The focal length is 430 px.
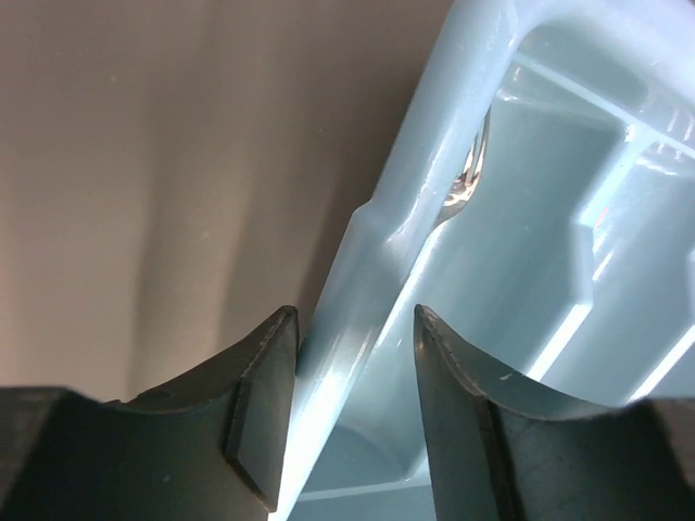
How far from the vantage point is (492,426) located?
61mm

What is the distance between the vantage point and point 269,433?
0.099m

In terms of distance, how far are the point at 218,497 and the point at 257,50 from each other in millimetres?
154

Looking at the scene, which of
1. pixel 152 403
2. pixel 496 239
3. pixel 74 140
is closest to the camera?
pixel 152 403

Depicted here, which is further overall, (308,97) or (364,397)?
(364,397)

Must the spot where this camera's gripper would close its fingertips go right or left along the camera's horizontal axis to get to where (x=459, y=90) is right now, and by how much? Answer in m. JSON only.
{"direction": "right", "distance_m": 0.026}

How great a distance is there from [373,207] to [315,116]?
83mm

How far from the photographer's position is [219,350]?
0.236 metres

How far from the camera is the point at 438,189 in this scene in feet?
0.382

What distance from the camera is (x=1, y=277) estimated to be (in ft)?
0.577

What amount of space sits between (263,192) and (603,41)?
140 mm

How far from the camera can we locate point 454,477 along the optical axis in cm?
8.5

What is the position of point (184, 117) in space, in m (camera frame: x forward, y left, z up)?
(0.167, 0.067, 0.057)

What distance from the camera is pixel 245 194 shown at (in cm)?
19.3

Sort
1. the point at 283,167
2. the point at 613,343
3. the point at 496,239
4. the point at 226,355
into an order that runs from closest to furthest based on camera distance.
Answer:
1. the point at 226,355
2. the point at 283,167
3. the point at 496,239
4. the point at 613,343

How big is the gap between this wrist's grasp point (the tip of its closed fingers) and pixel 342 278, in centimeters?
2.7

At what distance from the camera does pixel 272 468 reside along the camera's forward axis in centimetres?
10.1

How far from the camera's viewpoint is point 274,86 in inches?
6.80

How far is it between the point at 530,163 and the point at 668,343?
6.28 inches

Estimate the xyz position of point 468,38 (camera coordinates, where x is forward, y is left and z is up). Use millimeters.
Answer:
(105, -29, 56)

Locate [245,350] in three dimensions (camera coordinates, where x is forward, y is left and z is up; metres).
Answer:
(0.102, 0.026, -0.021)

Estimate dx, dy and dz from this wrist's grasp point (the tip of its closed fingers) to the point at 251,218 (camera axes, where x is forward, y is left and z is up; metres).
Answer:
(0.051, 0.049, 0.039)

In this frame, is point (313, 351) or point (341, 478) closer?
point (313, 351)

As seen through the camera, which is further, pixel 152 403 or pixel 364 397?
pixel 364 397

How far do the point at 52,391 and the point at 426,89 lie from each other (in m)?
0.105

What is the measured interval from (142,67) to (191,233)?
71mm

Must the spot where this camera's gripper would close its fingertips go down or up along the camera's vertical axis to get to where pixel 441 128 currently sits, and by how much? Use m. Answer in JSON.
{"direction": "up", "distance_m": 0.054}
